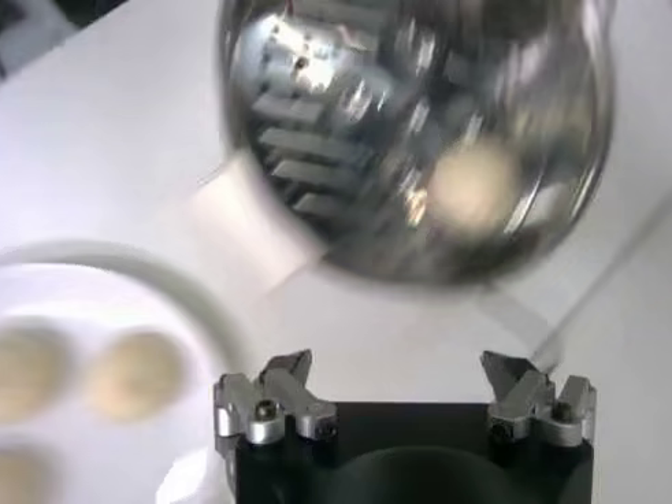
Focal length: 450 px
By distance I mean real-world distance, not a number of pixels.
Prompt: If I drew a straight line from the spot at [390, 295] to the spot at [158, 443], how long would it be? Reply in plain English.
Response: That's roughly 26.5cm.

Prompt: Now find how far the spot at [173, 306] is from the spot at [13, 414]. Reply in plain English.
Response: It's about 15.9cm.

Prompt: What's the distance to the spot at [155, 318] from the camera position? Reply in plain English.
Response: Around 43.7cm.

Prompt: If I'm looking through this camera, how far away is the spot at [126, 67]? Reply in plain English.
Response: It's about 44.8cm away.

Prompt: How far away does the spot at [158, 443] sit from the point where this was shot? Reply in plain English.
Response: About 43.3cm from the camera.

